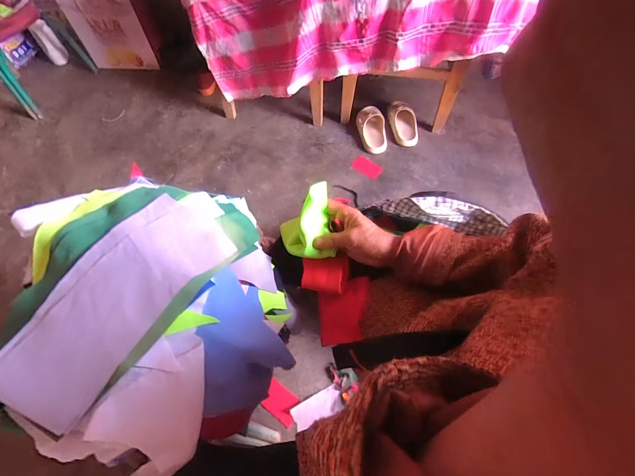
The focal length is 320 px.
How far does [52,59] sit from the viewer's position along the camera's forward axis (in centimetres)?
140.1

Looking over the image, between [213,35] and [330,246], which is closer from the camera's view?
[330,246]

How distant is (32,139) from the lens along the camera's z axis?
1.197 metres

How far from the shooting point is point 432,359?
0.498 feet

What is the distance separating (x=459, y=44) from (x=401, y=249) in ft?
2.235

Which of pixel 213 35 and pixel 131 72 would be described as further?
pixel 131 72

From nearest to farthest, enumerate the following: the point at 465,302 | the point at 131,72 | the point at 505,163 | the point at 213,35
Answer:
the point at 465,302 < the point at 213,35 < the point at 505,163 < the point at 131,72

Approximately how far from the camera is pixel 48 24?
3.995 ft

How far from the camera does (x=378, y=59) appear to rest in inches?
35.07

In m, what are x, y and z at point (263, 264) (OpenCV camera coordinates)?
(-0.077, 0.037, 0.462)

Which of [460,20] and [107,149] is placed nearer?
[460,20]

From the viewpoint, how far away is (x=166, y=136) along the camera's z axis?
120.6 centimetres

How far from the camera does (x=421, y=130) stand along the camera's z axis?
3.908ft

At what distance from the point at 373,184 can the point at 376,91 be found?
500mm

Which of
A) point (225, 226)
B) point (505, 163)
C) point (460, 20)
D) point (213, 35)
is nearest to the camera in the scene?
point (225, 226)

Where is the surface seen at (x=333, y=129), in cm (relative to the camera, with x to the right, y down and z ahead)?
(6.1, -41.1, 122.3)

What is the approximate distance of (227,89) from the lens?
1.119 metres

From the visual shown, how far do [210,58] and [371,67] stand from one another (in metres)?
0.518

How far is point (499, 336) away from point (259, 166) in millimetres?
991

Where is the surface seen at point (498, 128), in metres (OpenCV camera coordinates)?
(0.674, -0.410, 1.208)

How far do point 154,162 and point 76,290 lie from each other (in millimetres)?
964

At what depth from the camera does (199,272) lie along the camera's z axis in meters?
0.350

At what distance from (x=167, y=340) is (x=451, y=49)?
0.905 meters
